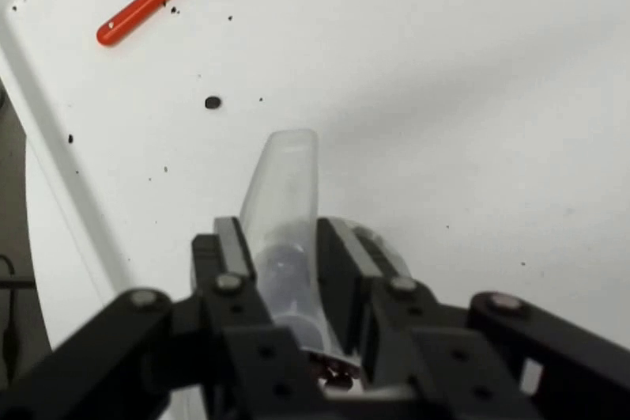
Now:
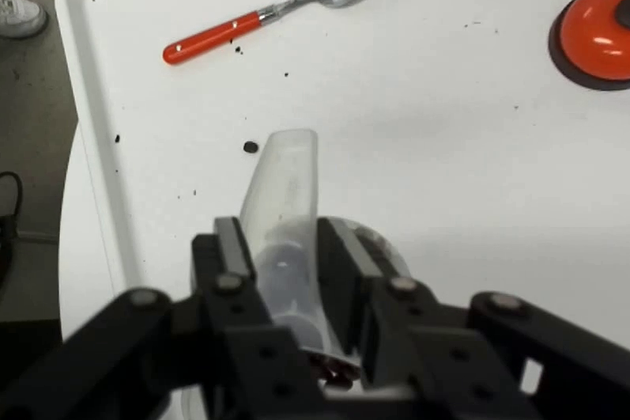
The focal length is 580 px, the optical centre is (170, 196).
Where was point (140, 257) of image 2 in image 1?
[123, 256]
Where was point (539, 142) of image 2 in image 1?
[522, 2]
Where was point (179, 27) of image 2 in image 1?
[107, 7]
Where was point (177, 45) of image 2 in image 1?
[109, 23]
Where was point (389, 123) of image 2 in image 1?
[354, 34]
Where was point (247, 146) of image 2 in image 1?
[208, 103]
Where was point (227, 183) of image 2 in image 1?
[196, 148]
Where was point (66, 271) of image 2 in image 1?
[49, 299]
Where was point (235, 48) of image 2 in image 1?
[171, 9]
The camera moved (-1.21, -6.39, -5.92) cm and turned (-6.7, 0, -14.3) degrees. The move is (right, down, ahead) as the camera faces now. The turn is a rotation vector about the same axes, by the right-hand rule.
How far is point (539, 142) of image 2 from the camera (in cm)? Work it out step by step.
Same point in image 1: (522, 2)
Lens distortion: small
Without the rotation = (522, 2) rotated by (6.7, 0, 14.3) degrees = (582, 23)
Disparity in y = 23 - 142 = -119 px
Pixels from centre = 23 - 196 = -173 px
Depth = (focal length × move down - pixels from centre × move ahead) / disparity = (580 × (-6.39) - (-173) × (-5.92)) / (-119) = (-3706.2 - 1024.16) / (-119) = -4730.36 / (-119) = 39.8 cm
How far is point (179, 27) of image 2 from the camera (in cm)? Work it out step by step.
Same point in image 1: (107, 7)
Lens distortion: small
Without the rotation = (107, 7) rotated by (6.7, 0, 14.3) degrees = (164, -81)
Disparity in y = -81 - 27 = -108 px
Pixels from centre = -81 - 196 = -277 px
Depth = (focal length × move down - pixels from centre × move ahead) / disparity = (580 × (-6.39) - (-277) × (-5.92)) / (-108) = (-3706.2 - 1639.84) / (-108) = -5346.04 / (-108) = 49.5 cm
